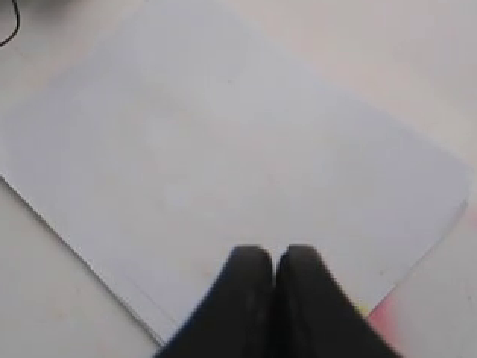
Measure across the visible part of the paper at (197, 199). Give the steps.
Real size ≈ 22.3 cm
Edge pixels: (107, 285), (322, 81)
Size in pixels = √((322 - 107)² + (285 - 81)²) = 296 px
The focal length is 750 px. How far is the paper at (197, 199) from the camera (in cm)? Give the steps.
Depth = focal length · real size / size in pixels = 750 · 22.3 / 296 = 56.5 cm
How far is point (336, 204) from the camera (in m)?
0.525
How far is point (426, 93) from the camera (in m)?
0.575
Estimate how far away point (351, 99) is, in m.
0.574
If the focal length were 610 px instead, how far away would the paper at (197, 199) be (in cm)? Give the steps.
Depth = focal length · real size / size in pixels = 610 · 22.3 / 296 = 46.0 cm
